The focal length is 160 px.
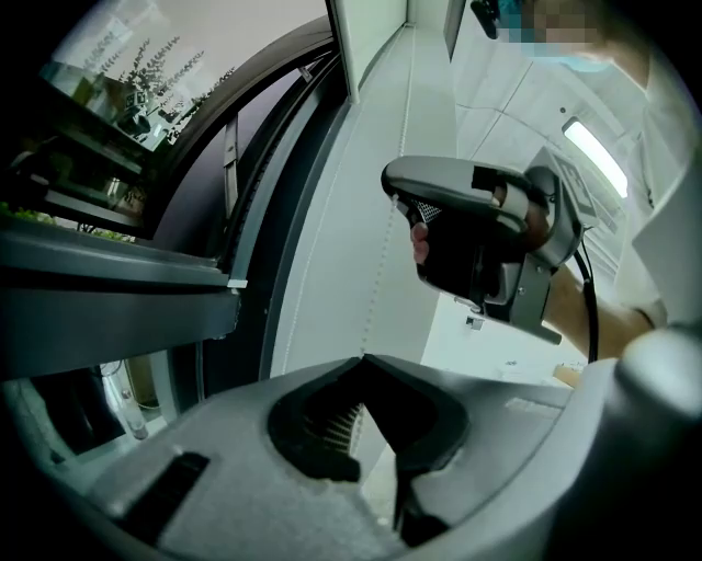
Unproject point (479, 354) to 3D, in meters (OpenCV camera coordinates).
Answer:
(1.417, 0.847, 1.512)

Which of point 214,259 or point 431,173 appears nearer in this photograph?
point 431,173

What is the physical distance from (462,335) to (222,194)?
208.1cm

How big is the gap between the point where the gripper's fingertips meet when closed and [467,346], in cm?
201.9

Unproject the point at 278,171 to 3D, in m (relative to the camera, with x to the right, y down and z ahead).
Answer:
(-0.110, -0.156, 0.201)

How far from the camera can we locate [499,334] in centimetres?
147.0

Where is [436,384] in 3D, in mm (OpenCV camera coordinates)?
(39, 50, 67)

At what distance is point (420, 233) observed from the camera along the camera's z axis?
0.118 meters

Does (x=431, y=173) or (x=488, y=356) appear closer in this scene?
(x=431, y=173)

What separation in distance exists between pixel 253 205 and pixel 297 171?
0.303 ft

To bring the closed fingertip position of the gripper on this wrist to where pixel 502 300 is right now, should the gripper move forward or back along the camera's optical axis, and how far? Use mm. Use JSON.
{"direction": "back", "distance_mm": 28}

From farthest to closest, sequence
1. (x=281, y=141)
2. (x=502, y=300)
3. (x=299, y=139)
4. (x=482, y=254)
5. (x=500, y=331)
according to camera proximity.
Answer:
(x=500, y=331) → (x=299, y=139) → (x=281, y=141) → (x=482, y=254) → (x=502, y=300)

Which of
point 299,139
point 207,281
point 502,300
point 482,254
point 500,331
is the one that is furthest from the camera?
point 500,331

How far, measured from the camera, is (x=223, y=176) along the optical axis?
8.81 inches

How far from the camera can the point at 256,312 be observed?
0.216 m

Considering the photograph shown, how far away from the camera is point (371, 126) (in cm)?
28.3

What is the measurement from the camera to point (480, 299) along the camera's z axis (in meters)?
0.108

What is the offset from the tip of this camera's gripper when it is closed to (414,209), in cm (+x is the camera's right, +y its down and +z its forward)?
(3.8, -10.8, 0.9)

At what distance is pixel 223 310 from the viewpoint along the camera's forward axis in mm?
179

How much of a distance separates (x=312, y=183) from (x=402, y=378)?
0.883 feet

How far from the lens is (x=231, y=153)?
0.212 metres

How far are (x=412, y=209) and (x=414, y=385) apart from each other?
11.8 cm

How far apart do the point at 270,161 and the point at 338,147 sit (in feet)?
0.464

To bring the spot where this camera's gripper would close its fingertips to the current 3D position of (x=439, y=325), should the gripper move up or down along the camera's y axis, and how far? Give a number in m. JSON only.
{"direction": "down", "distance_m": 0.437}

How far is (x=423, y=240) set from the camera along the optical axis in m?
0.121

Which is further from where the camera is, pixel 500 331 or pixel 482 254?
pixel 500 331
